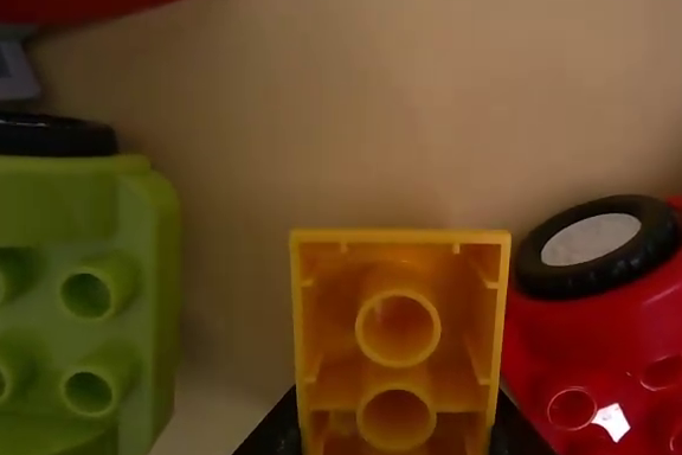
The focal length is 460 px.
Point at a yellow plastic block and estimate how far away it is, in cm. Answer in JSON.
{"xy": [396, 358], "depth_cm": 7.0}
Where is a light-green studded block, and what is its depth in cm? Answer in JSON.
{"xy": [98, 293], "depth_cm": 7.4}
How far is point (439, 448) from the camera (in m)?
0.08
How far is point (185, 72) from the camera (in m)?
0.08
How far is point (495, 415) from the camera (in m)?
0.08
